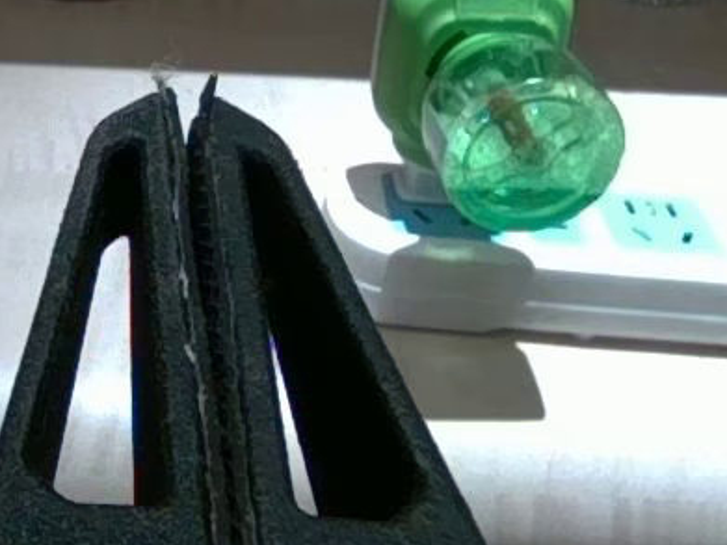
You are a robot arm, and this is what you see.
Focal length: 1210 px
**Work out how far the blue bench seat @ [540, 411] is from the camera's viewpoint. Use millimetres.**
blue bench seat not visible

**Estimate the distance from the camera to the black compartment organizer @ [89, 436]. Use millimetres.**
not in view

**does the power strip @ [651, 278] sit further than 170 millimeters away from the lens
Yes or no?**
yes

**What depth would a depth sensor at the camera report for the point at [493, 292], in millimetres?**
372

**The point at [391, 207] and the point at [304, 73]: how much farther off is the second one, in millimetres?**
122

